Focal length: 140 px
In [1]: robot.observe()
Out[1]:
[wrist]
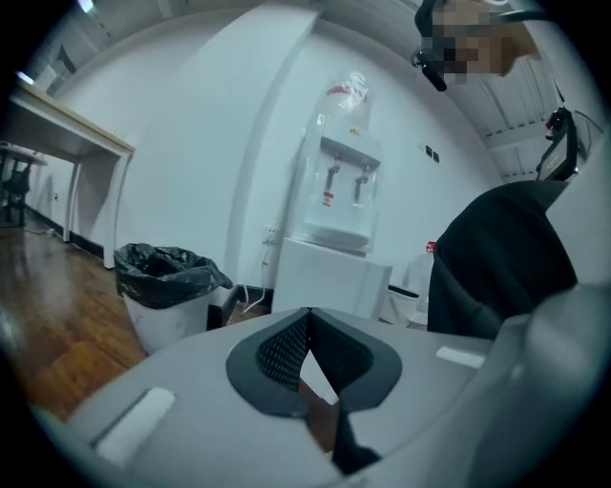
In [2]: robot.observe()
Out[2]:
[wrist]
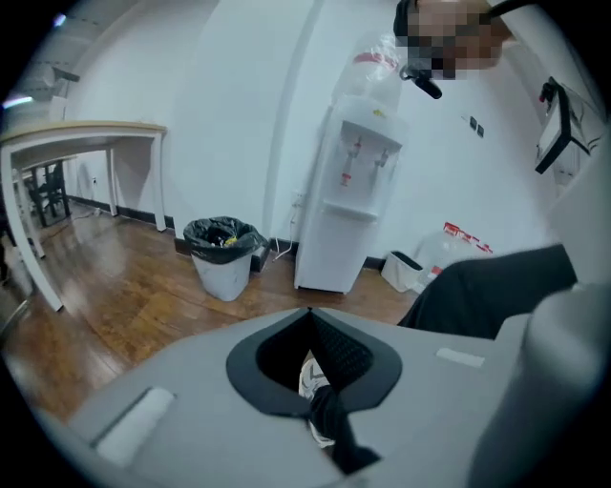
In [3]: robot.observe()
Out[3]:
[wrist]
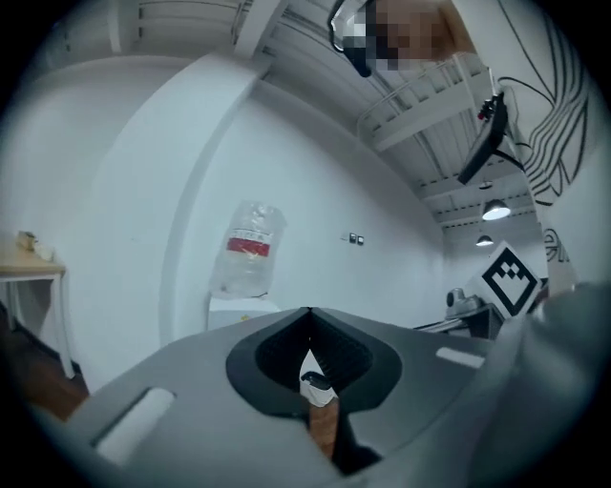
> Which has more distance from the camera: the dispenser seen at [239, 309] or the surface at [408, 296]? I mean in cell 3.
The surface at [408, 296]
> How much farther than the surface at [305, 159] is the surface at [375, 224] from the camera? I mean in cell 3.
428 mm
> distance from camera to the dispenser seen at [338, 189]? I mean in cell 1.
461 mm
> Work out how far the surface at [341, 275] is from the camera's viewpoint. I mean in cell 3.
1204 mm
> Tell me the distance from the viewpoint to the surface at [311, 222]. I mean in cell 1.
430 mm
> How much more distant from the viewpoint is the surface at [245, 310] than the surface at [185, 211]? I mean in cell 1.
202 mm
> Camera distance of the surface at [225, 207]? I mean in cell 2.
593 mm
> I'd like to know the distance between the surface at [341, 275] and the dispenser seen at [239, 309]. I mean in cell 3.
906 mm
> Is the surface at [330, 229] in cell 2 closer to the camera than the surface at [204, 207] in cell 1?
No
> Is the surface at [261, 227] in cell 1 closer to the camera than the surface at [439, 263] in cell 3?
Yes
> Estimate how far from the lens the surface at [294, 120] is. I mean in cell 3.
1119 mm
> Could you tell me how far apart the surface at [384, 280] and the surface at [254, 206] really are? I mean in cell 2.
947 mm
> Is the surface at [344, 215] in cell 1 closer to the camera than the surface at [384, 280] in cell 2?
Yes
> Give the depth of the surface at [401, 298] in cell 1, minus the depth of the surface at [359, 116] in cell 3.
-838 mm
